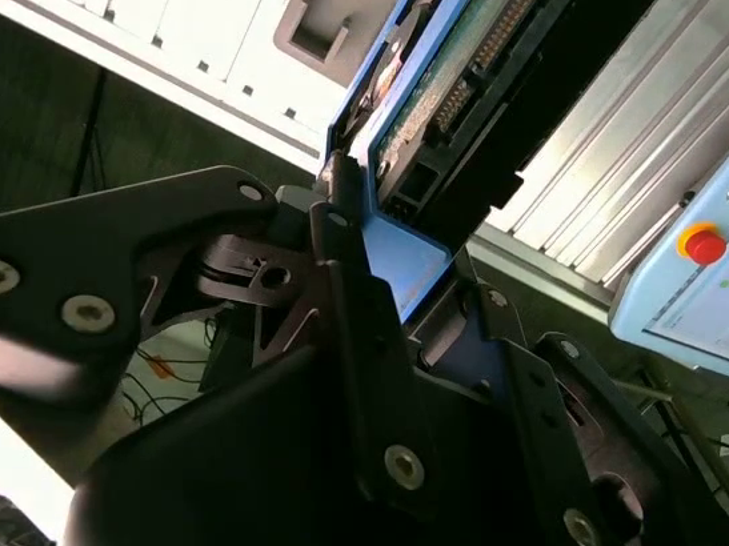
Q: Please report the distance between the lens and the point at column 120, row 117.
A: Approximately 1242mm.
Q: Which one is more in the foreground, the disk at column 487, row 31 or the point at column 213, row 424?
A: The point at column 213, row 424 is the nearer one.
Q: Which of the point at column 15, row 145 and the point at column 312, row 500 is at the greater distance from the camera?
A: The point at column 15, row 145 sits farther back.
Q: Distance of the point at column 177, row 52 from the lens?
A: I'd say 414mm.
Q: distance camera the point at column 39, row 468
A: Close to 62mm.
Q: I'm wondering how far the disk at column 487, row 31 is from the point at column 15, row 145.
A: Best guess: 1499mm.
